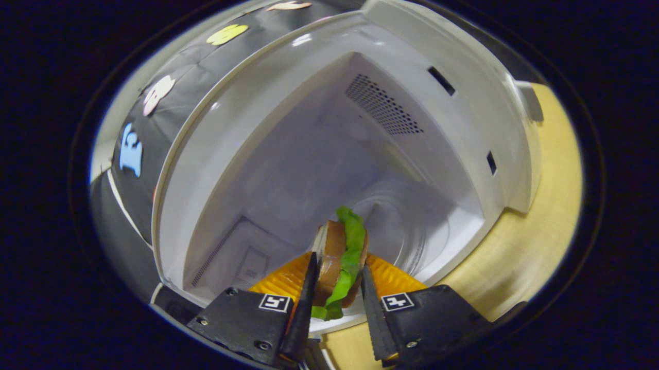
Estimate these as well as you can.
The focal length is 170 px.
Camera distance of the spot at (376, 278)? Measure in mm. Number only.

82

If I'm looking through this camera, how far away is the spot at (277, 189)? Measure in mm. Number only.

344

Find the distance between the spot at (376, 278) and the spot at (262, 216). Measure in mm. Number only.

329

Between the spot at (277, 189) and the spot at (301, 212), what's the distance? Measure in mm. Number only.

80

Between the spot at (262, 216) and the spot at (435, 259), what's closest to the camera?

spot at (435, 259)

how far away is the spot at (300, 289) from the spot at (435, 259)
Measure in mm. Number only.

146

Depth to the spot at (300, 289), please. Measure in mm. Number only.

73

